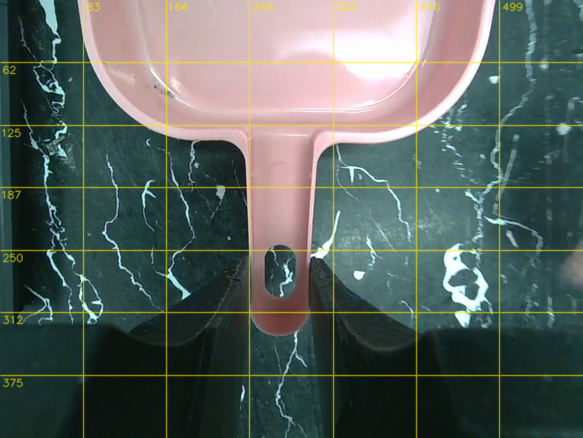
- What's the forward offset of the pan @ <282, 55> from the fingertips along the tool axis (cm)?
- 6.5 cm
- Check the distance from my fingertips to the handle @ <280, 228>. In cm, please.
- 2.1 cm
